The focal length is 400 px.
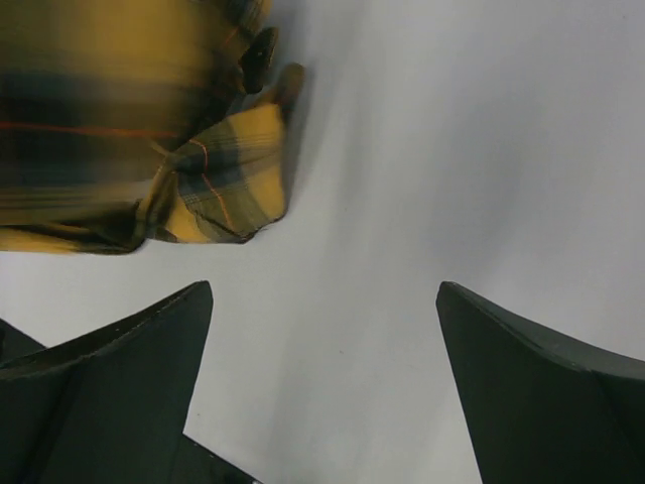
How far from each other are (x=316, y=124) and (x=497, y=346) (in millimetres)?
284

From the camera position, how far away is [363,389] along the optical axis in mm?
345

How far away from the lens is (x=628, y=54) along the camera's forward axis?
255 millimetres

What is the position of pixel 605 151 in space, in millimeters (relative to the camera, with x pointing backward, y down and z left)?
(-264, -60, -192)

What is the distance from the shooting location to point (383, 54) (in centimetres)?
31.8

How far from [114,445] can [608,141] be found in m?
0.318

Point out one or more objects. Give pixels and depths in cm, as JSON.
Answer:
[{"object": "cuff", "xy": [227, 193], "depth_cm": 30.1}]

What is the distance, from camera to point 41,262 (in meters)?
0.526

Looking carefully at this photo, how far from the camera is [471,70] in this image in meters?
0.293

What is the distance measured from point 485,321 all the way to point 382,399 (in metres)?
0.260

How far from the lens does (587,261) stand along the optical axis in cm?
27.3

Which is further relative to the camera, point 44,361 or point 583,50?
point 583,50

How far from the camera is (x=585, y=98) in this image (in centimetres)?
26.6

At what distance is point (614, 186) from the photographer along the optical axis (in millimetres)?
263

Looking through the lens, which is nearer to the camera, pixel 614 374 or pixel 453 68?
pixel 614 374

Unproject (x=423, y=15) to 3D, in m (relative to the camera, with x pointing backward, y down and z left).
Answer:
(-0.304, -0.175, -0.079)

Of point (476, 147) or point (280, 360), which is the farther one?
point (280, 360)

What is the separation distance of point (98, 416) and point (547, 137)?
1.001ft
